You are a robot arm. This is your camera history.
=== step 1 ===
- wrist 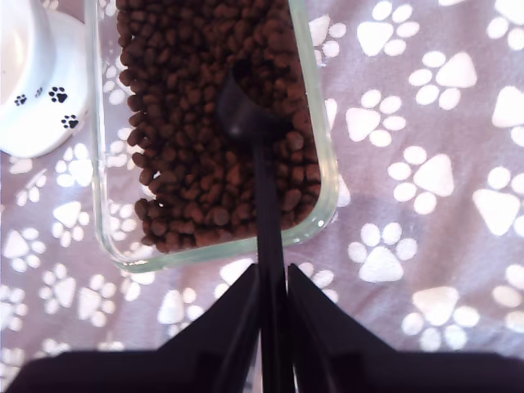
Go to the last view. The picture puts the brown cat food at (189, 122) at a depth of 19 centimeters.
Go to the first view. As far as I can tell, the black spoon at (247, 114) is 16 centimeters from the camera.
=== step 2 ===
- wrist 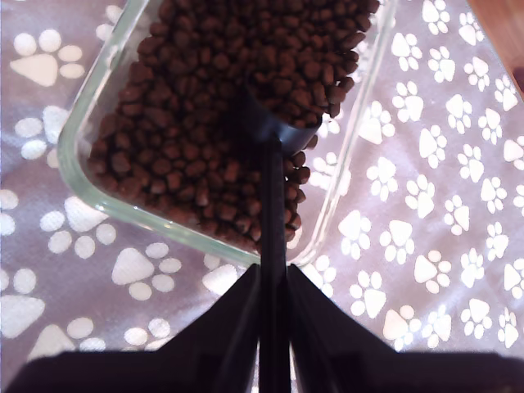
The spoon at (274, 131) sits 17 centimeters from the camera.
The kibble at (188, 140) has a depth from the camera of 18 centimeters.
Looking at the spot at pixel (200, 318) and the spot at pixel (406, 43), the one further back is the spot at pixel (406, 43).
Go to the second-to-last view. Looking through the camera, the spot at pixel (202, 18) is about 20 centimeters away.
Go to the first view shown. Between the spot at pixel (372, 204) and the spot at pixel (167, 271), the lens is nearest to the spot at pixel (372, 204).
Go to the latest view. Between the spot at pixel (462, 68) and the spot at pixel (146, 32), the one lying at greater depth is the spot at pixel (462, 68).
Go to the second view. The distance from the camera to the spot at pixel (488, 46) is 34 centimeters.
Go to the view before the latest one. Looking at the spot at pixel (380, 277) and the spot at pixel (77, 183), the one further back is the spot at pixel (77, 183).
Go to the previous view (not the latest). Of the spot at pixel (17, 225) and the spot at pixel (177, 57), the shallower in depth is the spot at pixel (177, 57).
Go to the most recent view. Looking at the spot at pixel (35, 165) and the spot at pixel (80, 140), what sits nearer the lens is the spot at pixel (80, 140).
